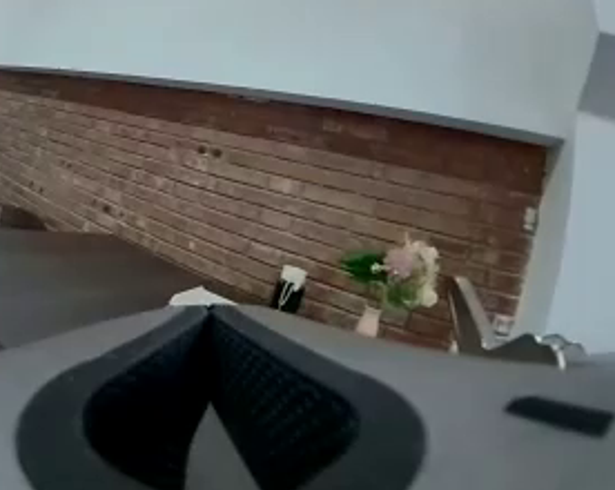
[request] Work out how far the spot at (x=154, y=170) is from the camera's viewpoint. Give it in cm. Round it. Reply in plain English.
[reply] The camera is separated from the spot at (x=154, y=170) by 121 centimeters.
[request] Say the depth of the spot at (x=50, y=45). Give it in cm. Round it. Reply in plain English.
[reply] The estimated depth of the spot at (x=50, y=45) from the camera is 118 centimeters.
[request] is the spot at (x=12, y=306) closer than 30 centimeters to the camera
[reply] no
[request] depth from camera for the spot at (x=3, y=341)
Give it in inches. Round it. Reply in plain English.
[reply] The range from the camera to the spot at (x=3, y=341) is 15 inches.
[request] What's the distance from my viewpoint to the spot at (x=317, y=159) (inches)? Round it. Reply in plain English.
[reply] From where the picture was taken, the spot at (x=317, y=159) is about 43 inches away.
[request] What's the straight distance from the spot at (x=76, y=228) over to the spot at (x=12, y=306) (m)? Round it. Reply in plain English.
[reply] Going straight from the spot at (x=76, y=228) to the spot at (x=12, y=306) covers 0.98 meters.
